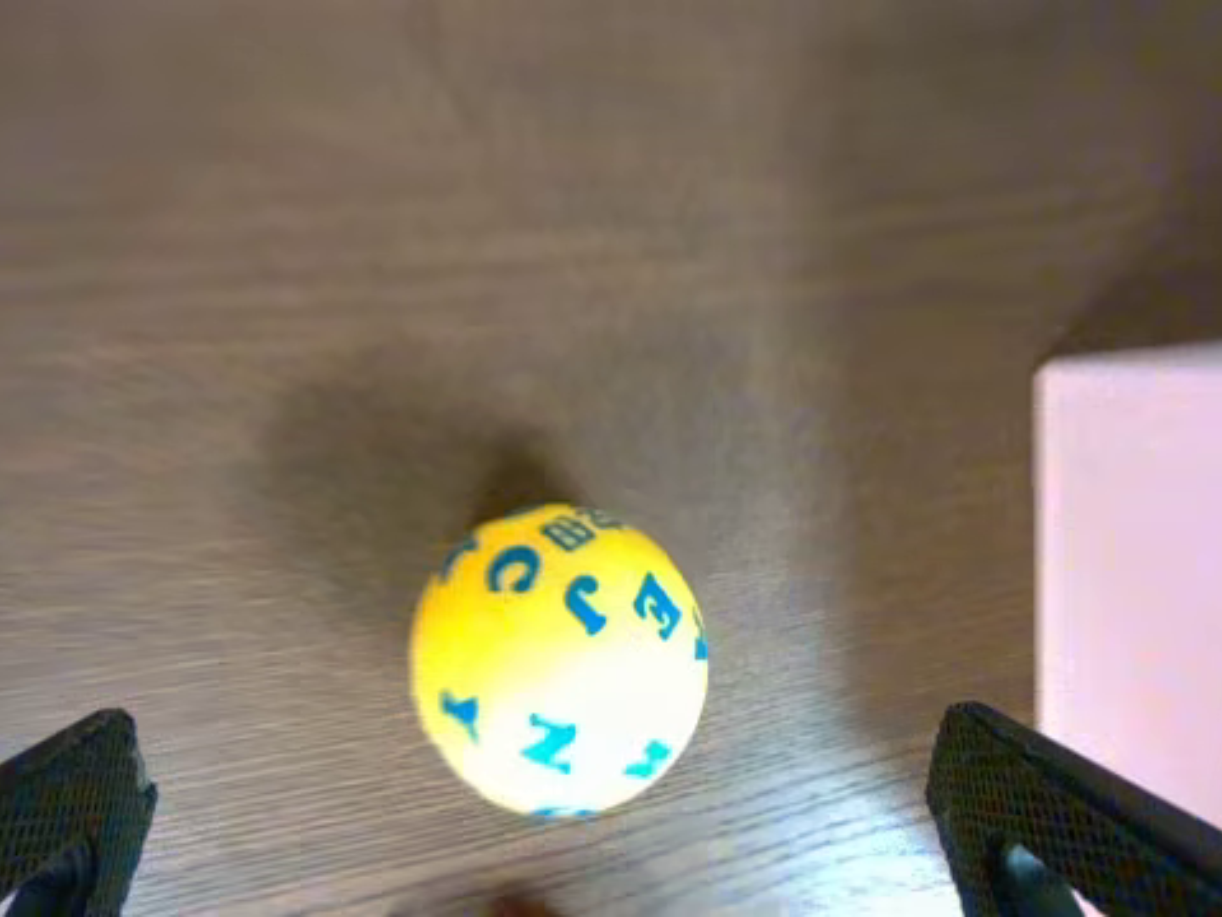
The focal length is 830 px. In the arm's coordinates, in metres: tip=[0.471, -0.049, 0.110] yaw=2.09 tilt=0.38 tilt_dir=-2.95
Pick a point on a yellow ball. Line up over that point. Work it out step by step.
Yellow ball: pixel (558, 648)
Where the gripper would land: (499, 600)
Offset right in the image ≈ 0.011 m
Offset up in the image ≈ -0.007 m
Image right, in the arm's axes = (cos(yaw), sin(yaw)) = (cos(2.09), sin(2.09)) = (-0.496, 0.868)
Image up, in the arm's axes = (-sin(yaw), cos(yaw)) = (-0.868, -0.496)
Move = offset right × image right + offset up × image up = 0.011 × (-0.496, 0.868) + (-0.007) × (-0.868, -0.496) = (0.001, 0.013) m
Goal = tip + move = (0.471, -0.049) + (0.001, 0.013) = (0.472, -0.036) m
Distance to move = √(0.001² + 0.013²) = 0.013 m
Lined up before moving (within 0.02 m)? 0.013 < 0.02, so yes
